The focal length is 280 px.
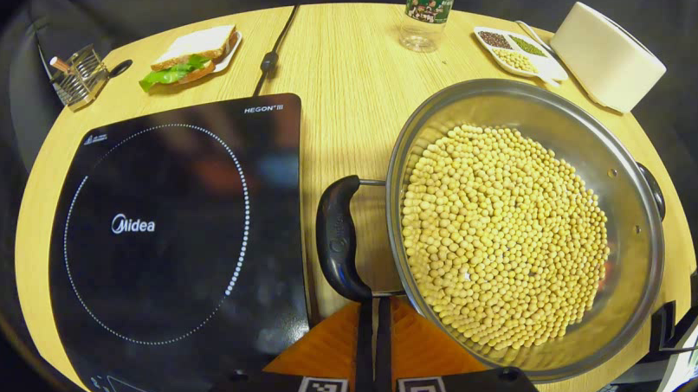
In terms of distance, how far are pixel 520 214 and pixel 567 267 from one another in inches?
2.88

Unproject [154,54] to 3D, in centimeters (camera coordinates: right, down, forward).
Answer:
(-37.5, -29.3, 36.0)

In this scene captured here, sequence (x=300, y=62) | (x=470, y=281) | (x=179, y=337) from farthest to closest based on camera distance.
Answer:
(x=300, y=62) → (x=470, y=281) → (x=179, y=337)

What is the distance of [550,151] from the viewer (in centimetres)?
22.9

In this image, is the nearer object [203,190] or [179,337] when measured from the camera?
[179,337]

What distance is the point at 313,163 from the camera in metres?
0.233

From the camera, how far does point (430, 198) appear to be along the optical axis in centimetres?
20.0

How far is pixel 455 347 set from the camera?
0.283ft

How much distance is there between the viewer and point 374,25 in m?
0.373

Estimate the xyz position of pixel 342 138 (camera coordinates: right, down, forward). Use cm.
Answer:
(-0.6, -5.9, 24.6)

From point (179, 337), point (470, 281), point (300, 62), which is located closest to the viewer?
point (179, 337)

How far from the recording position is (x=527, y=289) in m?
0.169

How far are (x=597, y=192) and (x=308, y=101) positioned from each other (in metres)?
0.331

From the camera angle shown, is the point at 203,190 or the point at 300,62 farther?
the point at 300,62

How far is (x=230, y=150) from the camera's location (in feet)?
0.632

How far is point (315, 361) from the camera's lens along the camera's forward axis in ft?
0.274

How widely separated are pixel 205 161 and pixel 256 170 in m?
0.045

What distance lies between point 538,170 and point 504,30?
1.417ft

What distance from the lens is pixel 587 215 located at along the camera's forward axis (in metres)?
0.199

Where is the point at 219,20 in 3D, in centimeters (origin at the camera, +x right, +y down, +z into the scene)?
(-28.1, -41.0, 42.1)

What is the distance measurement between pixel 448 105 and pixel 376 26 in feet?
0.968

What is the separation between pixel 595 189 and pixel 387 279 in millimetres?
245
